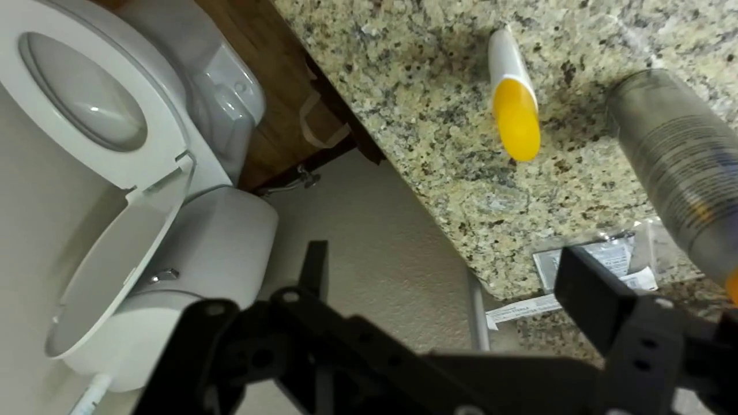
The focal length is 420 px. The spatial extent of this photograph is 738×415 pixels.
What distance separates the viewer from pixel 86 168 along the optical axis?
1191 millimetres

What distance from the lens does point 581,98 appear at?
31.3cm

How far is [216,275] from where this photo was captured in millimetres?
835

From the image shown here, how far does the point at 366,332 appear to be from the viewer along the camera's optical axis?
93 millimetres

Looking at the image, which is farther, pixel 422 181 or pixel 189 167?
pixel 189 167

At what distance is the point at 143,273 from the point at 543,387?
2.924 feet

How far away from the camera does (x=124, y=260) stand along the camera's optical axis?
0.880 meters

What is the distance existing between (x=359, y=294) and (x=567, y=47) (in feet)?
1.878

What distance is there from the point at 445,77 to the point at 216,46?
1155mm

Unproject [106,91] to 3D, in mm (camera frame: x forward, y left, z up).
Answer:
(1020, 632, 284)

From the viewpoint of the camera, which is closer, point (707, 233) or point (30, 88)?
point (707, 233)

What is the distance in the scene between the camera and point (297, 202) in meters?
1.269

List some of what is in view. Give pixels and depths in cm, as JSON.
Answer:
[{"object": "toilet", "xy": [172, 173], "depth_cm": 107.6}, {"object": "bottle", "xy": [512, 95], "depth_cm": 22.0}]

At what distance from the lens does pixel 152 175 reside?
3.543 ft

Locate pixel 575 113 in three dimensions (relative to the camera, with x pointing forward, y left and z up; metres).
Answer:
(0.321, -0.157, 0.073)

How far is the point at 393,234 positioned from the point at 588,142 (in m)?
0.556

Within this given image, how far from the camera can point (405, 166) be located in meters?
0.382

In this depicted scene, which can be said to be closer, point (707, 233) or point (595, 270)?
point (595, 270)
